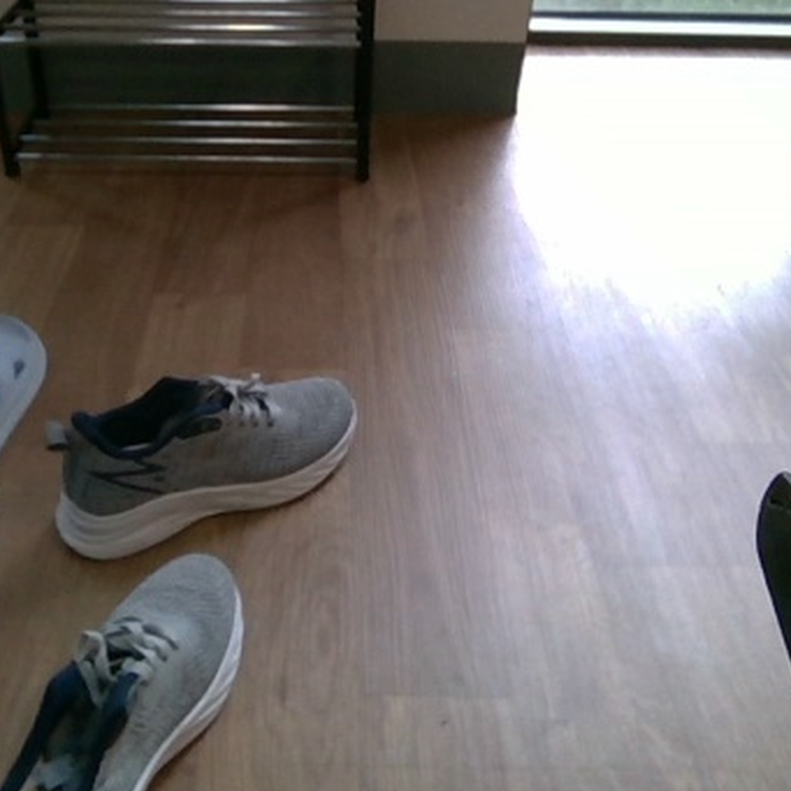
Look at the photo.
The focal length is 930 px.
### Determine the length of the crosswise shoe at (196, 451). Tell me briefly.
Maybe 25 centimeters.

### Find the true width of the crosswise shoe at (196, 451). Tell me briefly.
11 centimeters wide.

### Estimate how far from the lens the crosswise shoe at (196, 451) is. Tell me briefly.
70 centimeters or so.

